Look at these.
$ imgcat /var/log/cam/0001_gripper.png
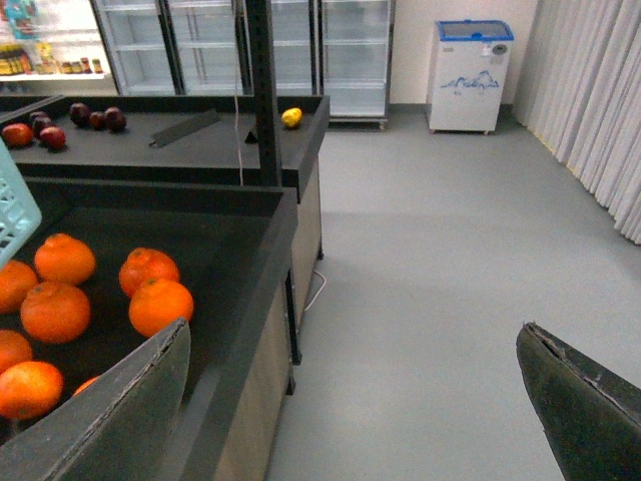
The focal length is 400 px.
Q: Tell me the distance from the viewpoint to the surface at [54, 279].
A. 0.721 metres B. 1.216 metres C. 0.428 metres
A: A
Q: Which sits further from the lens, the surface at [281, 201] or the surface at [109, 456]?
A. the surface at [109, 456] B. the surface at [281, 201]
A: B
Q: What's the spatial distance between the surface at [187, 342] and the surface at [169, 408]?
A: 0.016 metres.
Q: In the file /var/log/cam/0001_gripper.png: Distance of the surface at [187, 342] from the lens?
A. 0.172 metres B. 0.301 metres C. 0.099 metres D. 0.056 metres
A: C
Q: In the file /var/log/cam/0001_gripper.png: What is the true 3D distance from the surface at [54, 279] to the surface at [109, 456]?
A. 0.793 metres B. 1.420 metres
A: A
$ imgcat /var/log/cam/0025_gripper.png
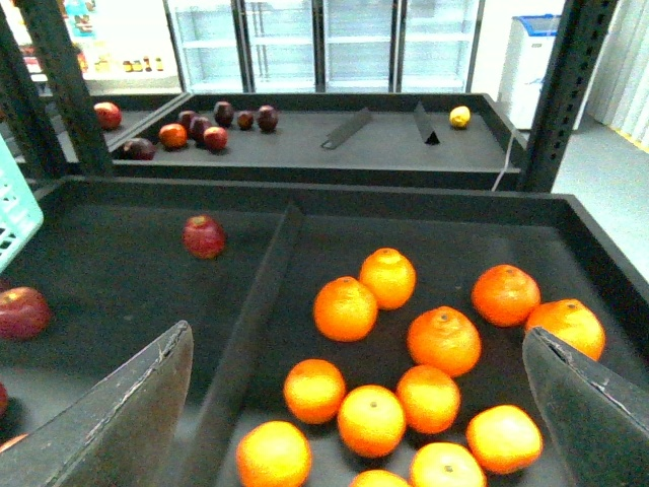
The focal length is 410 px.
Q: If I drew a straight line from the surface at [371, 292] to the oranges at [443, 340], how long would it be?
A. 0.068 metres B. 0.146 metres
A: B
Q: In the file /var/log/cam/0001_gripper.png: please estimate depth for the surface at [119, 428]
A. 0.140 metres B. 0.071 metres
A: B
